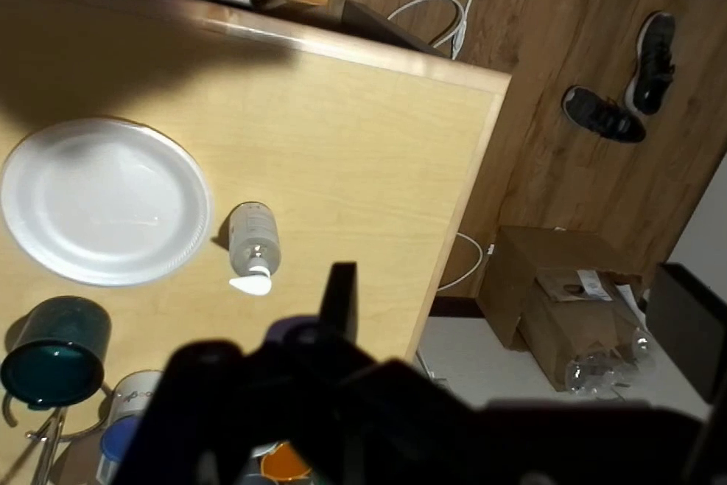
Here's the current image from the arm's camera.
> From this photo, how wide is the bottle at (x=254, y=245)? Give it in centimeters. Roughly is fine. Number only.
6
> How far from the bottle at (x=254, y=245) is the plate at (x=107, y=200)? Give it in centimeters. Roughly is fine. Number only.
19
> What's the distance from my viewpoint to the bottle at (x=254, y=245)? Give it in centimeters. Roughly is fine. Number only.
61
